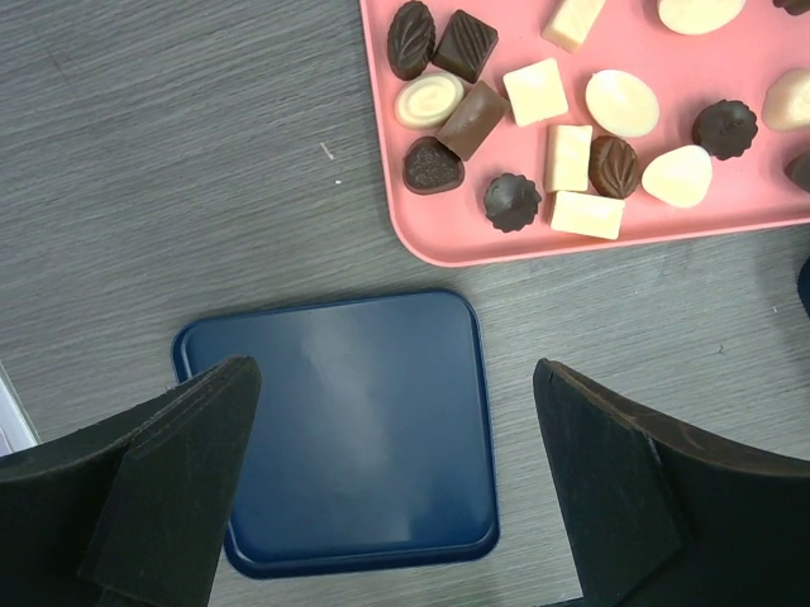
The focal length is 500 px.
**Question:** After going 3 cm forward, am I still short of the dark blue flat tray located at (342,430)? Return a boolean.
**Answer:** true

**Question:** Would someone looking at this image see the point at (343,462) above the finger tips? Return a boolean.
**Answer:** false

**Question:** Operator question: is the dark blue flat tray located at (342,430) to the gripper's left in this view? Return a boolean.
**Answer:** true

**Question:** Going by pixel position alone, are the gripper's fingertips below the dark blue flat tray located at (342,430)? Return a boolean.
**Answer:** false

